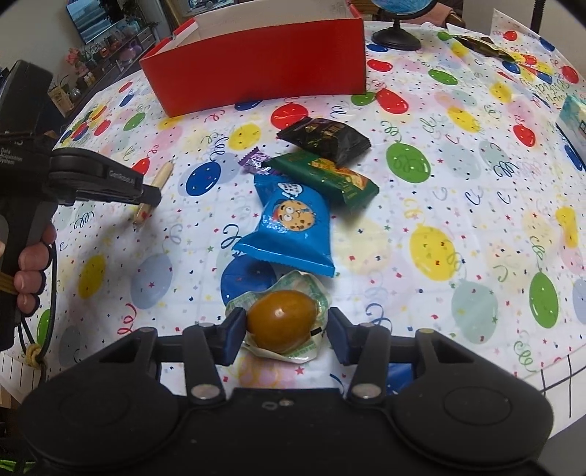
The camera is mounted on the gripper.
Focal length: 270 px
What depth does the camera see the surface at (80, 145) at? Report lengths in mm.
383 millimetres
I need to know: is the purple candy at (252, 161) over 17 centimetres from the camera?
yes
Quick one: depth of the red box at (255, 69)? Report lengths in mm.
271 millimetres
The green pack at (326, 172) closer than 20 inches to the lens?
yes
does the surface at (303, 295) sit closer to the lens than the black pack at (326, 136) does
yes
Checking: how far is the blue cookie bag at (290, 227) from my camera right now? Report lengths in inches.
7 inches
